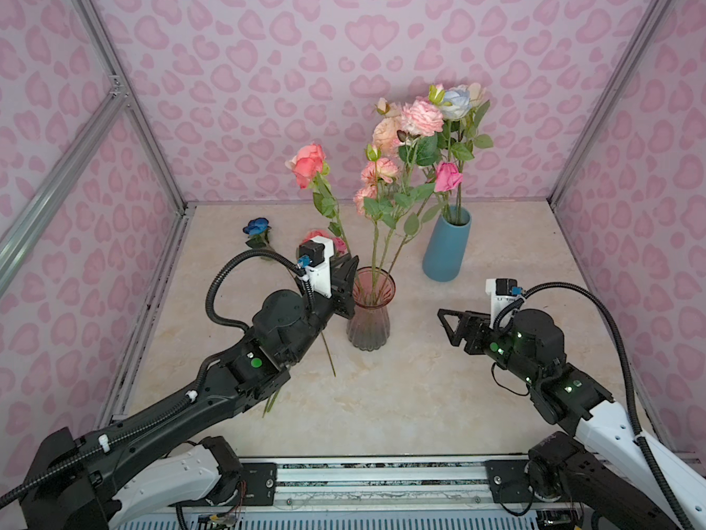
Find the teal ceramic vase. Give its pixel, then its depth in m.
(442, 262), 1.039 m
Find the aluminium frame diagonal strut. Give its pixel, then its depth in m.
(74, 156), 0.772 m
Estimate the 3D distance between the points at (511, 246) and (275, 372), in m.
0.827
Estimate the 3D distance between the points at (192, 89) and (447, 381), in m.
0.929
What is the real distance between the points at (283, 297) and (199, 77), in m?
0.689
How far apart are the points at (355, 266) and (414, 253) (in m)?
0.443
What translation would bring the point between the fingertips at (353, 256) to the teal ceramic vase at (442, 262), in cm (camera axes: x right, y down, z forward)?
24.1, 3.4, 34.3
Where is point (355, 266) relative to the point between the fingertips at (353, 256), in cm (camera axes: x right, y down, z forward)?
0.3, 1.7, -1.2
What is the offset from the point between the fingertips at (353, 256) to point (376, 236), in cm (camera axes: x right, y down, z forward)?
4.5, -3.6, 7.5
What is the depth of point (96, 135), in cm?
82.3
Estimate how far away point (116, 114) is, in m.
0.891
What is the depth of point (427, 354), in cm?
91.4
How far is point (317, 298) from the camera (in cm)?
61.4
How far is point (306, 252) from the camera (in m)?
0.570
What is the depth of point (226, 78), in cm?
95.8
